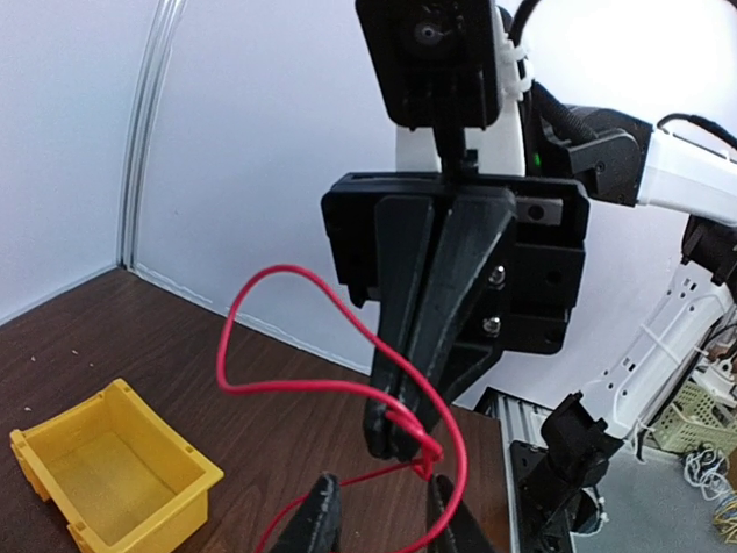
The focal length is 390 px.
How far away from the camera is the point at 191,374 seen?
451 mm

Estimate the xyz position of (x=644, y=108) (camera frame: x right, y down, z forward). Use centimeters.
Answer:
(38.9, -24.3, 42.7)

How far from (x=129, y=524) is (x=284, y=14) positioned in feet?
2.137

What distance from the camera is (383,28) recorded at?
0.089 meters

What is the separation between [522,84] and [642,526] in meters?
0.593

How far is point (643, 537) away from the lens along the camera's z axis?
35.8cm

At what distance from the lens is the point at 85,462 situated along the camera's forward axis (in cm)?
27.8

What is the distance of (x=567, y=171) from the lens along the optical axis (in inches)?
7.25

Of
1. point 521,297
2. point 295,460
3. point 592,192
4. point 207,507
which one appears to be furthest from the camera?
point 295,460

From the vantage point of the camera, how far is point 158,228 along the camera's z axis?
63.9cm

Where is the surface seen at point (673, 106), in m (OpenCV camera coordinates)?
(0.441, -0.253, 0.414)

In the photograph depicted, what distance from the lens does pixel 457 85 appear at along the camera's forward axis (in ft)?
0.319

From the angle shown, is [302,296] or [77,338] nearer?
[77,338]

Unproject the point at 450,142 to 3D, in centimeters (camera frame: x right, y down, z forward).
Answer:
(2.7, -4.4, 12.3)

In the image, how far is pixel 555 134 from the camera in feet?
0.620

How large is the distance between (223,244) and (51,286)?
1.016 feet

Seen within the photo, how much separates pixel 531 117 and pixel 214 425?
0.415 m

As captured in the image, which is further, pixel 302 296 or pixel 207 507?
pixel 302 296

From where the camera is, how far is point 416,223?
0.388ft

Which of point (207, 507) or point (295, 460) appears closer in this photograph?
point (207, 507)

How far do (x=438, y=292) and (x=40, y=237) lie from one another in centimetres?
62.4

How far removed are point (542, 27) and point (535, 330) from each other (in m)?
0.488

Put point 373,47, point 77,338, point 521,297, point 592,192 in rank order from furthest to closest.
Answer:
point 77,338 → point 592,192 → point 521,297 → point 373,47
